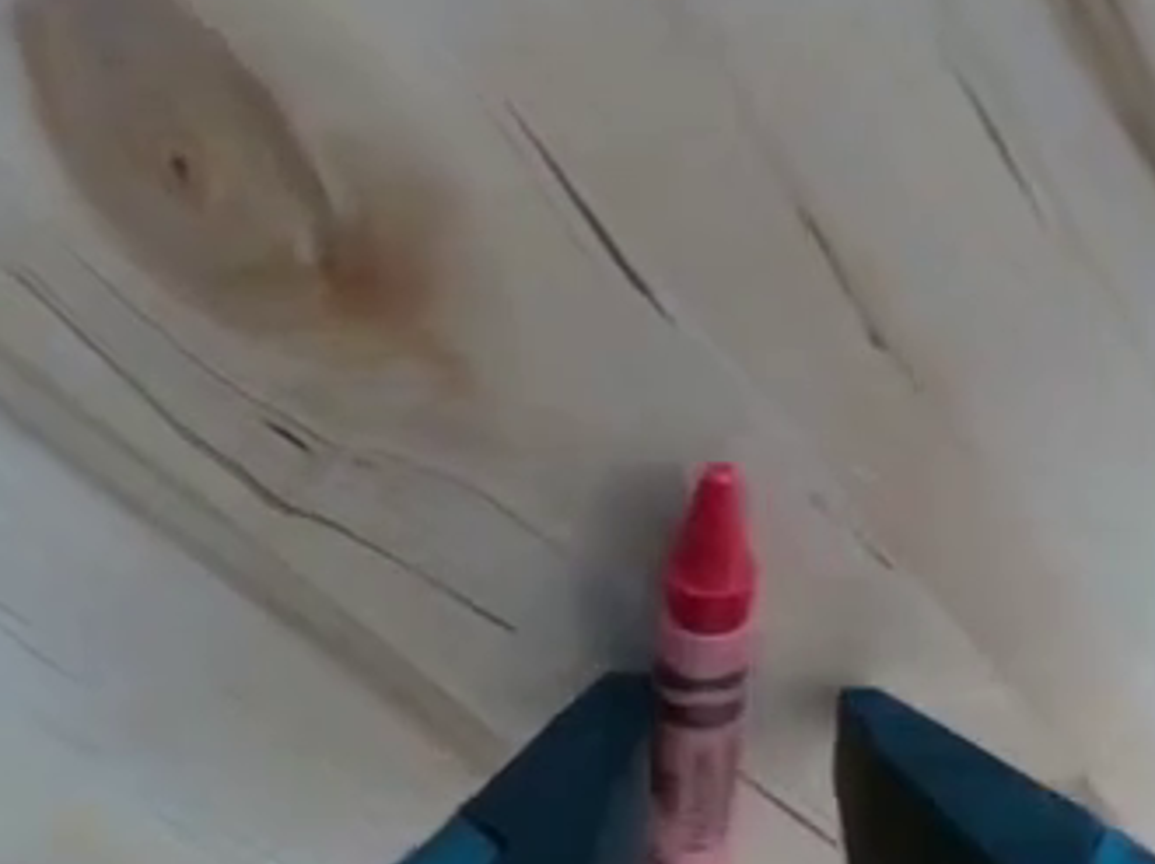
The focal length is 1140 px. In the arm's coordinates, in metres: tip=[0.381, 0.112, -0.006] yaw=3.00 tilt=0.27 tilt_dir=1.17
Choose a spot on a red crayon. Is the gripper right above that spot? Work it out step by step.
Red crayon: pixel (715, 568)
Going straight down, the gripper lands at: (766, 727)
Error right in the picture: about -0.005 m
Error up in the picture: about 0.022 m
Picture right, in the arm's axes = (cos(yaw), sin(yaw)) = (cos(3.00), sin(3.00)) = (-0.990, 0.141)
Picture up, in the arm's axes = (-sin(yaw), cos(yaw)) = (-0.141, -0.990)
Move = error right * picture right + error up * picture up = -0.005 * (-0.990, 0.141) + 0.022 * (-0.141, -0.990) = (0.002, -0.022) m
Goal = tip + move = (0.381, 0.112) + (0.002, -0.022) = (0.383, 0.090) m
Length of the move = sqrt(0.002^2 + (-0.022)^2) = 0.022 m
Lined up (within 0.02 m)? 0.022 >= 0.02, so no
